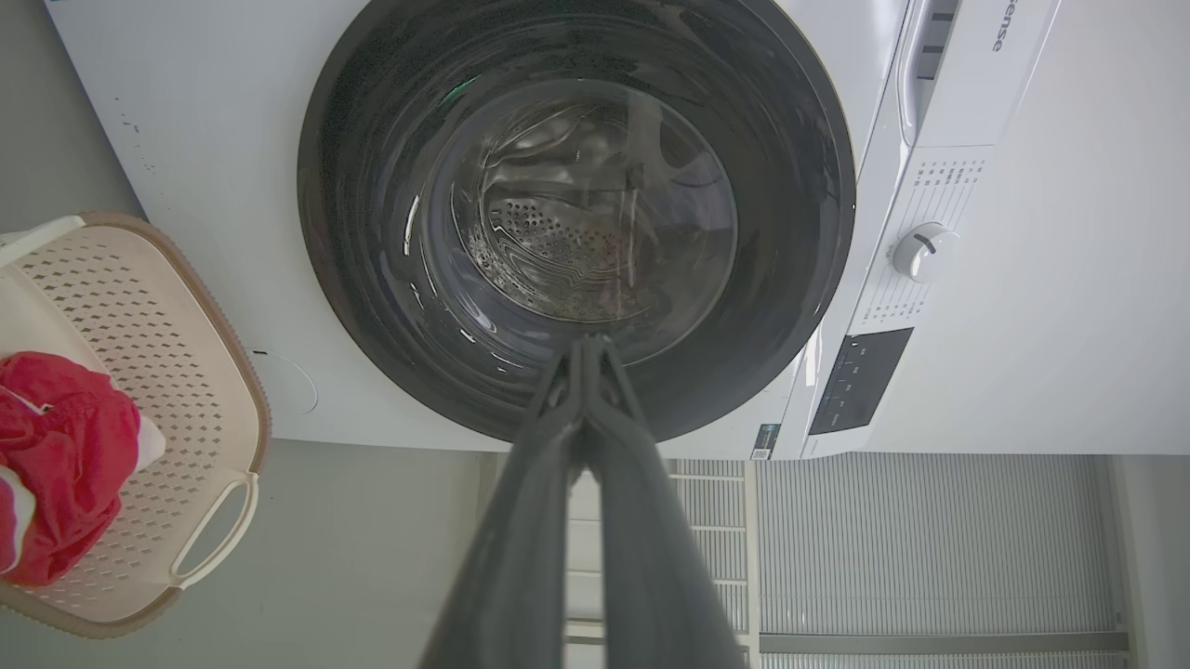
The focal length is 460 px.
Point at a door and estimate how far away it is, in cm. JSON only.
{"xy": [372, 231], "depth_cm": 42.9}
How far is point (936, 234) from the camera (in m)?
0.43
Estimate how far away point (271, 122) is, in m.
0.40
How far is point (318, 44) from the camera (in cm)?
36.8
